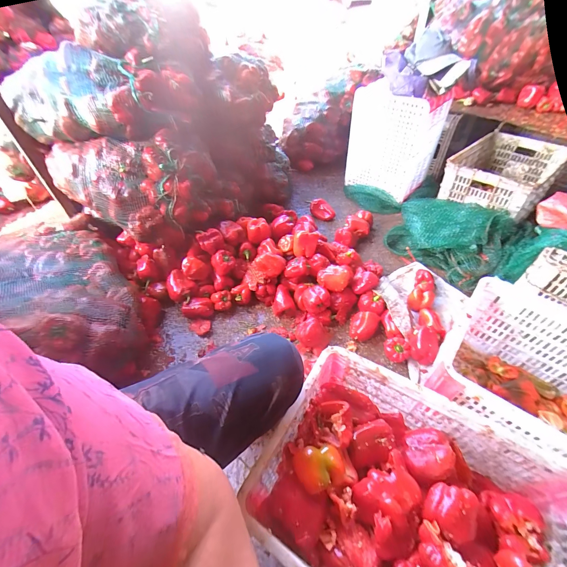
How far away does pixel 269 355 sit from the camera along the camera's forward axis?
0.43 meters

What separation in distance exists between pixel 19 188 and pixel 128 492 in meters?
2.08

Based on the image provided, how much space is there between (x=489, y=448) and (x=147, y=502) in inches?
25.44

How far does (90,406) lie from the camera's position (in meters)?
0.18

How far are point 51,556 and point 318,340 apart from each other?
81.9cm

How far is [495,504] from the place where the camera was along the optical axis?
0.53 meters

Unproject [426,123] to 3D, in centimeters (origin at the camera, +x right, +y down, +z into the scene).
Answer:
(64.6, -72.1, 124.0)

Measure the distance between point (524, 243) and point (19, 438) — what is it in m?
1.44

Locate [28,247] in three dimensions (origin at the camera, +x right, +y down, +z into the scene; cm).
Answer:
(-84.8, -12.2, 99.3)

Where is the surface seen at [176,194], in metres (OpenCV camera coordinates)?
(-0.339, -0.287, 0.927)

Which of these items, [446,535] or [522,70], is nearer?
[446,535]

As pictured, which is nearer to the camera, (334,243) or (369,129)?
(334,243)

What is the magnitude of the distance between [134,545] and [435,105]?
1.59 metres

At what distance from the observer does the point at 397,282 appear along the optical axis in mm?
1133

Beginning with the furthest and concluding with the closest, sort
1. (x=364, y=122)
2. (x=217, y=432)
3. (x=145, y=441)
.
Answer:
1. (x=364, y=122)
2. (x=217, y=432)
3. (x=145, y=441)

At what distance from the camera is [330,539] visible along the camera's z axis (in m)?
0.49

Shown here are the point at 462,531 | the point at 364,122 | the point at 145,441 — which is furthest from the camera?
the point at 364,122

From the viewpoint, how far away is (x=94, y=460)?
0.16 m

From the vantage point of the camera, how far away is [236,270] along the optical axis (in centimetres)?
106.6

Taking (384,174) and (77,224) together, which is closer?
(77,224)

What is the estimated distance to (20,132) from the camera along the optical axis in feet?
3.07

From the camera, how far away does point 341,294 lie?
39.61 inches

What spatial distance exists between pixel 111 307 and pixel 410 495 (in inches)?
33.31
